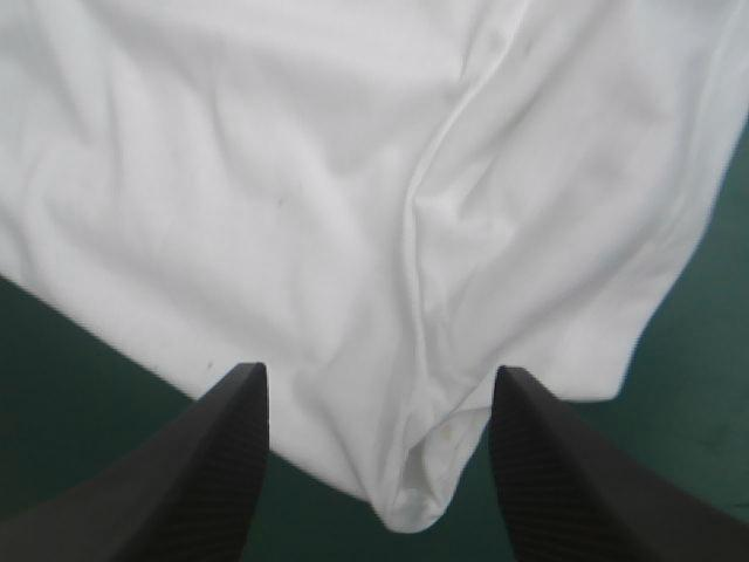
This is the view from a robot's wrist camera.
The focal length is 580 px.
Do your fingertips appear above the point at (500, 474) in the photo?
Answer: yes
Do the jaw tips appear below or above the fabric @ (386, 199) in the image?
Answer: below
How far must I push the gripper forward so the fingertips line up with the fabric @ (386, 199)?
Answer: 4.7 in
